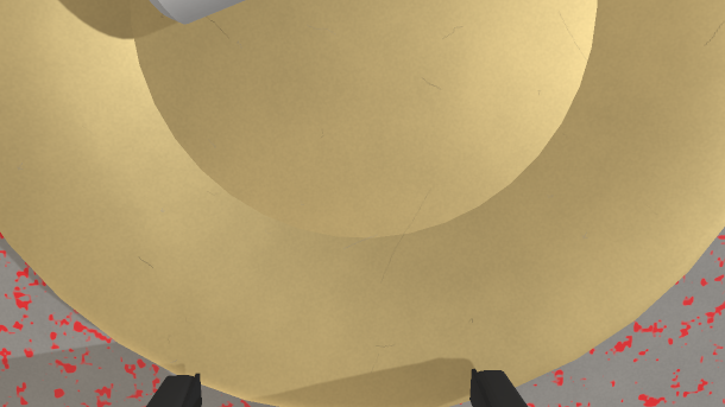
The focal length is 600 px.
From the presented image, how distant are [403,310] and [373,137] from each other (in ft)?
0.142

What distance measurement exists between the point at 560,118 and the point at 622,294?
44mm

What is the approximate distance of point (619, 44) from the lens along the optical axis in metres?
0.138

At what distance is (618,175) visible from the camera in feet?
0.462

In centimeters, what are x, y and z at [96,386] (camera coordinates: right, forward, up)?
(-7.2, 16.2, -5.0)

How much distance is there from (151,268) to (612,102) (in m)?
0.115

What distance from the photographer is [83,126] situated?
136mm

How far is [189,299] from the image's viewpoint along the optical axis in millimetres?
142

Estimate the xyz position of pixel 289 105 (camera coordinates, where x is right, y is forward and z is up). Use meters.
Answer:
(-0.017, 0.142, 0.023)

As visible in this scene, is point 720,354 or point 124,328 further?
point 720,354

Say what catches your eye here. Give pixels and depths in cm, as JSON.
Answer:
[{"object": "plate", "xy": [361, 176], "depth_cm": 14.6}]

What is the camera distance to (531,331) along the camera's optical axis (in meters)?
0.144

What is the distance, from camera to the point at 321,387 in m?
0.145

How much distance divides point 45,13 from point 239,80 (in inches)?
1.70

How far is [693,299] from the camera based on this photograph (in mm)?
160

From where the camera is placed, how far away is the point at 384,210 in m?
0.148
